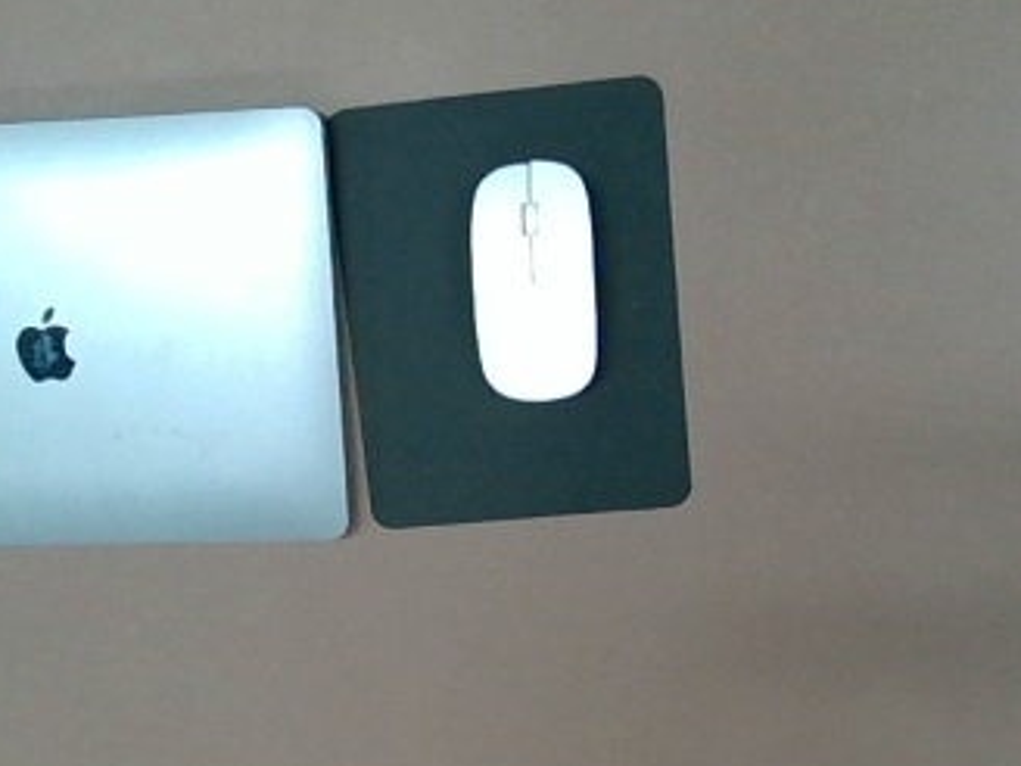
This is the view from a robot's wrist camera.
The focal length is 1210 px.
required jaw opening for the mouse at pixel (x=536, y=312) = 57 mm
est. length of the mouse at pixel (x=536, y=312) = 115 mm
point-to-point distance the mouse at pixel (x=536, y=312)–the silver laptop at pixel (x=51, y=334) = 245 mm
the silver laptop range from camera = 604 mm
depth reading for the mouse at pixel (x=536, y=312) = 578 mm
